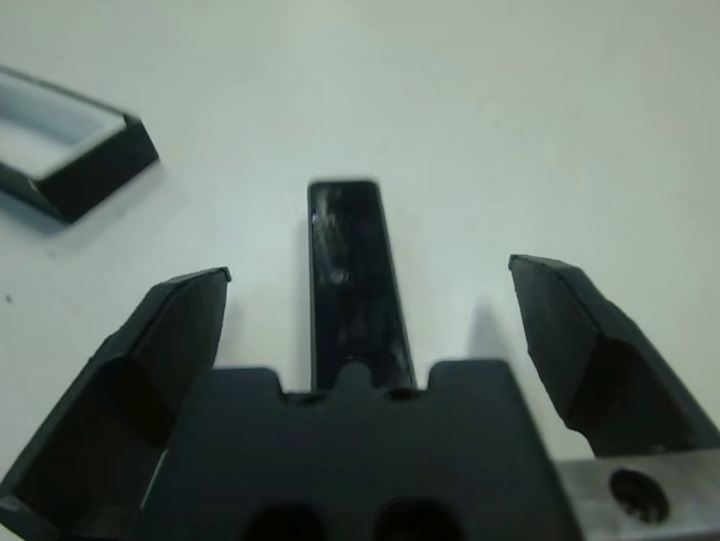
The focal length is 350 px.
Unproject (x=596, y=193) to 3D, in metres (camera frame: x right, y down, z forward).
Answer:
(0.107, -0.035, 0.161)

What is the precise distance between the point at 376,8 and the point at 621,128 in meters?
0.196

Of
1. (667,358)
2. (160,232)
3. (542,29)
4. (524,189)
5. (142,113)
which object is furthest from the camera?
(542,29)

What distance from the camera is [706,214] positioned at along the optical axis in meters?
0.155

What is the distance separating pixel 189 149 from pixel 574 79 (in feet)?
0.748

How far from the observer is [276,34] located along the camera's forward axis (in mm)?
243

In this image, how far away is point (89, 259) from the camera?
12.8cm

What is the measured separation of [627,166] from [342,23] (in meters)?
0.207

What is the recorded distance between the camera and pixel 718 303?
12.7 cm

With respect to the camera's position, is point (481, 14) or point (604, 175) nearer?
point (604, 175)

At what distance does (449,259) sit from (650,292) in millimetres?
75

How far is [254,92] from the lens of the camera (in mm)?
200

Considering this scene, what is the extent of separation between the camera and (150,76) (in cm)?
20.6

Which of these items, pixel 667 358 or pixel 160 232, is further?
pixel 160 232

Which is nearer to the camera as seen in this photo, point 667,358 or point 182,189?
point 667,358

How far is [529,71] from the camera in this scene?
0.739 ft

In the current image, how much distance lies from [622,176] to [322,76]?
0.169 m

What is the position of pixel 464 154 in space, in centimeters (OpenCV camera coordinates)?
(5.1, -5.6, 17.4)

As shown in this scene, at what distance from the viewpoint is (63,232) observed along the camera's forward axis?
13.5cm

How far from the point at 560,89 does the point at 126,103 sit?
0.244 m

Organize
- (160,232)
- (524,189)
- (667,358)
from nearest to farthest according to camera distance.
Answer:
1. (667,358)
2. (160,232)
3. (524,189)

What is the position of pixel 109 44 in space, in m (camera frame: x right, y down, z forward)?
(-0.160, -0.144, 0.229)

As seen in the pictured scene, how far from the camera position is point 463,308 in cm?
12.3
